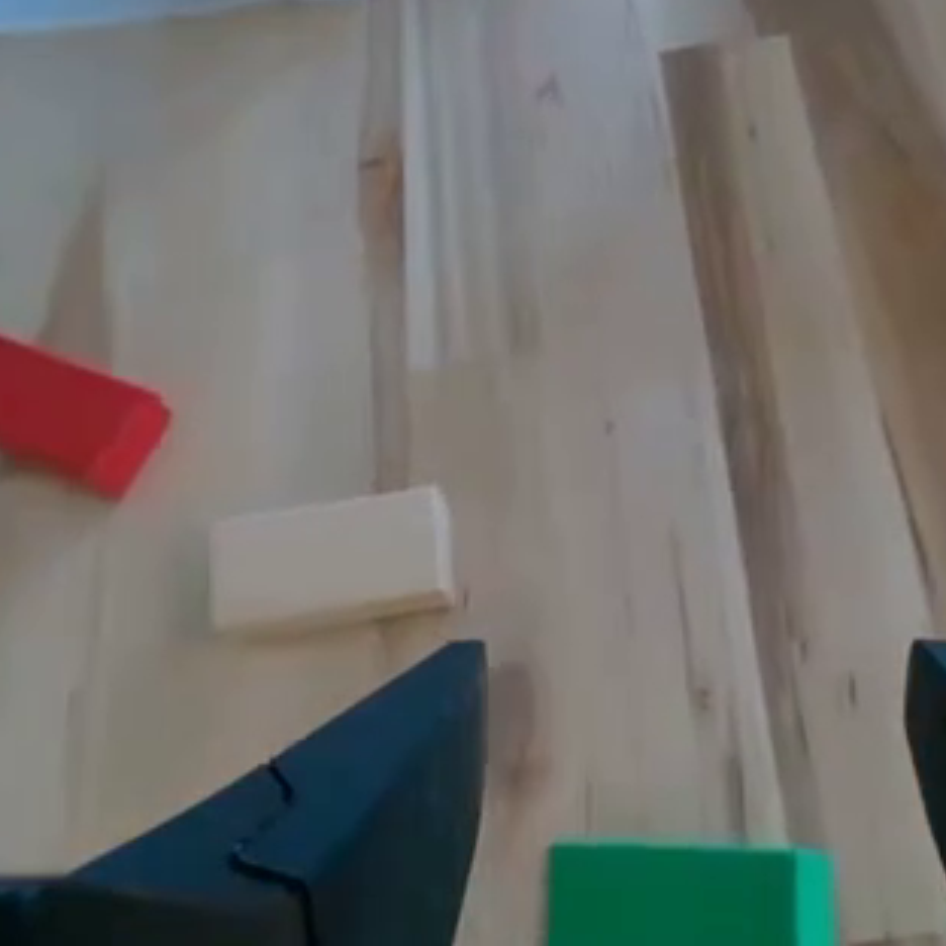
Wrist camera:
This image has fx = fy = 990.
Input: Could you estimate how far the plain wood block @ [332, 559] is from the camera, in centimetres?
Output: It's roughly 25.5 cm from the lens.
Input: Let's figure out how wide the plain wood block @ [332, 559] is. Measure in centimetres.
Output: 3.3 cm, roughly.
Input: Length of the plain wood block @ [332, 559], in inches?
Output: 2.5 in.
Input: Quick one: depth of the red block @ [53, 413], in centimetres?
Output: I'd say 27.9 cm.
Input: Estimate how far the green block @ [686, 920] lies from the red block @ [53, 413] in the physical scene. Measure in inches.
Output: Around 8.7 in.
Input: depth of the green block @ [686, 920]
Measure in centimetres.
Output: It's roughly 21.2 cm from the lens.
